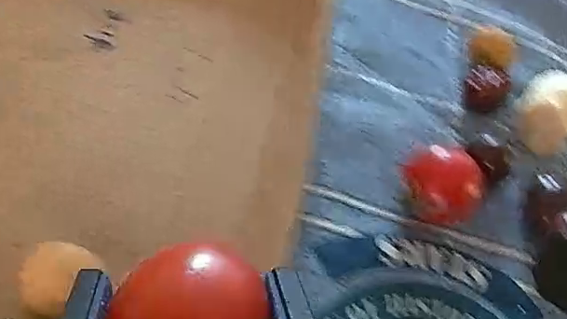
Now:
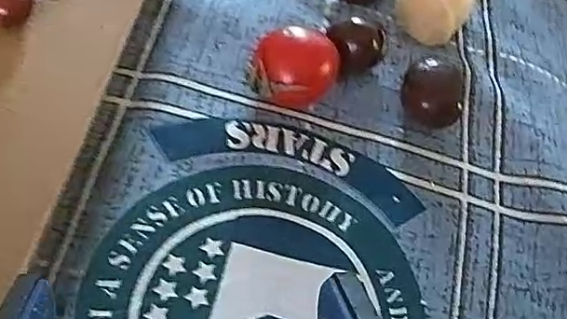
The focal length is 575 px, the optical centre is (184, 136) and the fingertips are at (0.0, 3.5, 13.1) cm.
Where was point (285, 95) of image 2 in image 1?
[436, 215]
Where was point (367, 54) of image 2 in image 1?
[499, 170]
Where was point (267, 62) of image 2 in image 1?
[420, 183]
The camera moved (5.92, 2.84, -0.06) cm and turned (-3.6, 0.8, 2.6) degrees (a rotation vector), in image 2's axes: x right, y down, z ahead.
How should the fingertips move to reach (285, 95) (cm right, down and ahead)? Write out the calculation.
In image 1: (436, 215)
Lens distortion: too large to triangulate
Depth by eye ~ 21.3 cm
Right of the camera = (x - centre x) * depth / focal length = (285 - 184) * 21.3 / 575 = 3.7 cm
Down from the camera = (y - centre y) * depth / focal length = (95 - 136) * 21.3 / 575 = -1.5 cm
Offset = (right, down, depth) - fingertips = (3.7, -1.5, 21.3) - (0.0, 3.5, 13.1) = (3.7, -5.0, 8.2) cm
Between the fingers? no
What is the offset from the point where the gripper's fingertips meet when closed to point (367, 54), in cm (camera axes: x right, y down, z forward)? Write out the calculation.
In image 1: (499, 170)
Lens distortion: too large to triangulate
Depth by eye ~ 22.3 cm
Right of the camera ~ 7.4 cm
Down from the camera ~ -3.3 cm
Offset = (right, down, depth) - fingertips = (7.4, -3.3, 22.3) - (0.0, 3.5, 13.1) = (7.4, -6.8, 9.2) cm
Between the fingers? no
